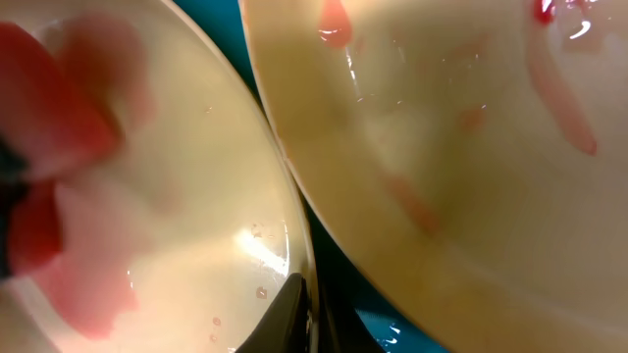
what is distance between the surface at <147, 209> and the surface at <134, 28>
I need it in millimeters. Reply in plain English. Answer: The Euclidean distance from the surface at <147, 209> to the surface at <134, 28> measures 63 millimeters.
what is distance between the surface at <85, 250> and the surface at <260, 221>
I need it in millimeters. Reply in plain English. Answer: The Euclidean distance from the surface at <85, 250> to the surface at <260, 221> measures 82 millimeters.
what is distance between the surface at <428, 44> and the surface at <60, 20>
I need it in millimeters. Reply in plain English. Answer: The Euclidean distance from the surface at <428, 44> to the surface at <60, 20> measures 123 millimeters.
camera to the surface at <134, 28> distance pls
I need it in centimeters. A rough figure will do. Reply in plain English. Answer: The estimated depth of the surface at <134, 28> from the camera is 10 centimeters.
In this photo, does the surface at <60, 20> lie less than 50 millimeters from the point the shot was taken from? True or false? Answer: False.
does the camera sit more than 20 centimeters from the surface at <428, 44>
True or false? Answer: False.
